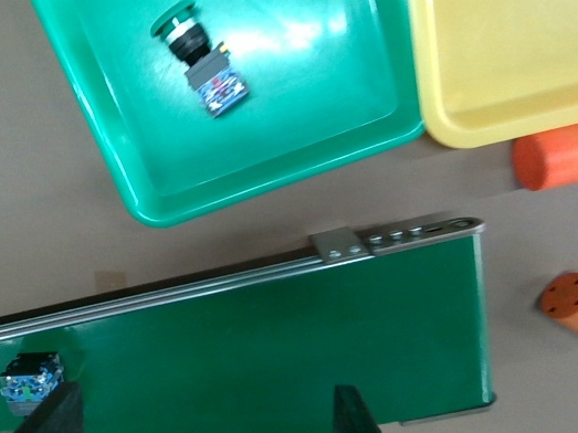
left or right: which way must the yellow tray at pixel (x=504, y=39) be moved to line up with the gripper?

Left.

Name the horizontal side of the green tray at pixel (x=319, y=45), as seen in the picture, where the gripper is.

Left.

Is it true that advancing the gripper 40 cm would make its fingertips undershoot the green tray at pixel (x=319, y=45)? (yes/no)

No.

